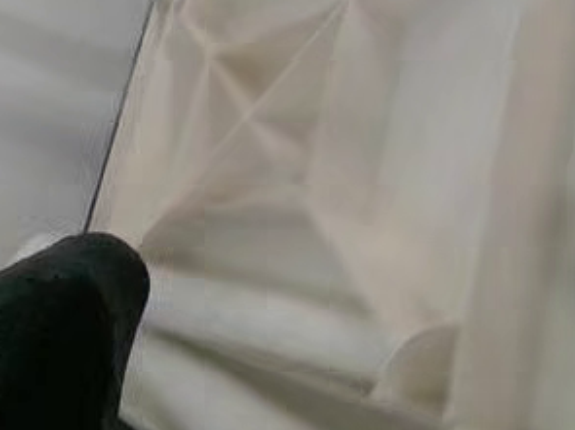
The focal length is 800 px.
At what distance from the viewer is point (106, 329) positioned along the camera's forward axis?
0.284 feet

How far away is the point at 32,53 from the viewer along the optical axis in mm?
727

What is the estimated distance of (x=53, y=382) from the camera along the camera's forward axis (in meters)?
0.075

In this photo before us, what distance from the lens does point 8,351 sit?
0.071m

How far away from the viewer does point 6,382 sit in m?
0.069

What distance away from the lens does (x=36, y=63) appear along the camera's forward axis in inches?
28.72

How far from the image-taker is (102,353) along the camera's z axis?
0.279 feet
